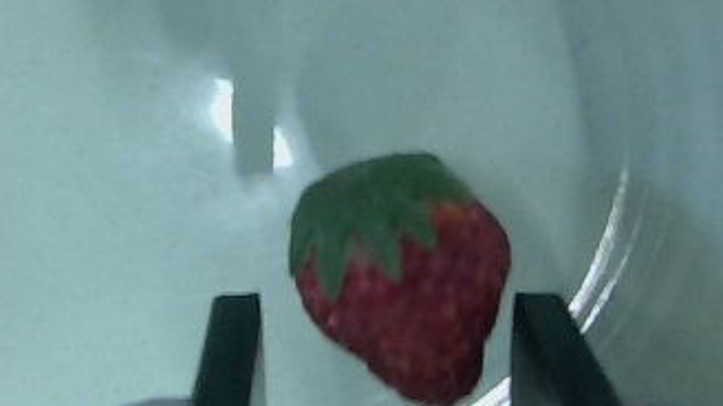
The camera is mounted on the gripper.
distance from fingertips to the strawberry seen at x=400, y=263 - 1.8 cm.
